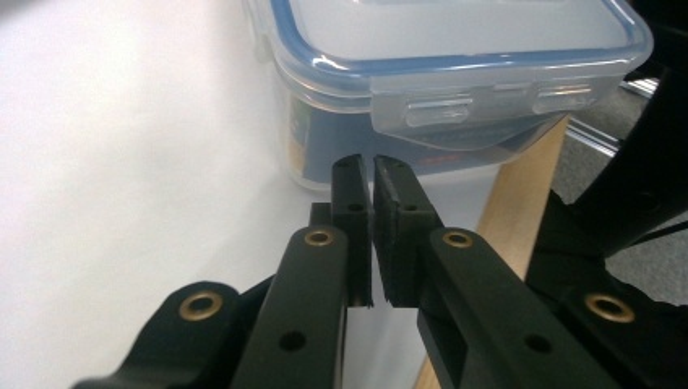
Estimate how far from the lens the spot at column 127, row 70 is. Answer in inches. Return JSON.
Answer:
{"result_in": 6.4}
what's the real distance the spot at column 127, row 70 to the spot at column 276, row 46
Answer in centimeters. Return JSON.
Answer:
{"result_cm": 11.7}
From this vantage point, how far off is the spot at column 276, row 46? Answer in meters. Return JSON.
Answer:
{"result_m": 0.084}
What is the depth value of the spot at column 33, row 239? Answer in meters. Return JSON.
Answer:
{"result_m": 0.119}
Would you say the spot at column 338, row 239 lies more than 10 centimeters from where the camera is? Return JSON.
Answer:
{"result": false}
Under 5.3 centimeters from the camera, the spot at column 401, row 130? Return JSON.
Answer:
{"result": false}
